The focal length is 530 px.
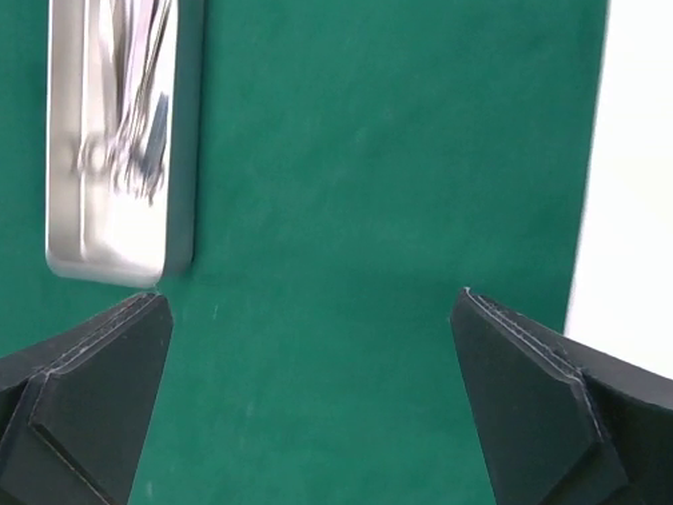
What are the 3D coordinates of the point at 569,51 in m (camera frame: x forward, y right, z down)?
(0.242, 0.107, -0.092)

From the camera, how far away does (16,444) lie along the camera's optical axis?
0.240 ft

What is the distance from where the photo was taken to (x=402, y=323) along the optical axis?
278 millimetres

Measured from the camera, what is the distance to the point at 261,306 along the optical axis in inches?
11.89

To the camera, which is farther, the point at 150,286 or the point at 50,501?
the point at 150,286

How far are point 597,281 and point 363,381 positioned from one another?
12.6cm

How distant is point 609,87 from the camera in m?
0.239

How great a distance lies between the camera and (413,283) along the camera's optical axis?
274 mm

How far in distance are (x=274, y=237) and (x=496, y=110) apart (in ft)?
0.438

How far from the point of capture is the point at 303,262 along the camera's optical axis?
29.2 centimetres

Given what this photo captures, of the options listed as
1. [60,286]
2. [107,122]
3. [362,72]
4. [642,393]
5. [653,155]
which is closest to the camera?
[642,393]

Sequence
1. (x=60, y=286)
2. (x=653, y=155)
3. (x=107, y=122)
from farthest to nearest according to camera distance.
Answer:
(x=60, y=286) → (x=107, y=122) → (x=653, y=155)

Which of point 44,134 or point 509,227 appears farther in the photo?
point 44,134

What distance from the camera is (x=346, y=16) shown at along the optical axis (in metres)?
0.271

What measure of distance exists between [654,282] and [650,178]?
47 mm

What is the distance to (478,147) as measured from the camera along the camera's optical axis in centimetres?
25.8

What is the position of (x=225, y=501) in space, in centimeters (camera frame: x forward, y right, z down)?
(32.1, -6.8, 15.1)

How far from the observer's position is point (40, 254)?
0.348 m

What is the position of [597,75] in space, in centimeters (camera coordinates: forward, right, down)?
(23.9, 11.8, -8.0)

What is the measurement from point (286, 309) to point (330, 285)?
0.030 metres

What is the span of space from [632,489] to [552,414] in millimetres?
22

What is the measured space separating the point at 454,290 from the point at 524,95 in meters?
0.100
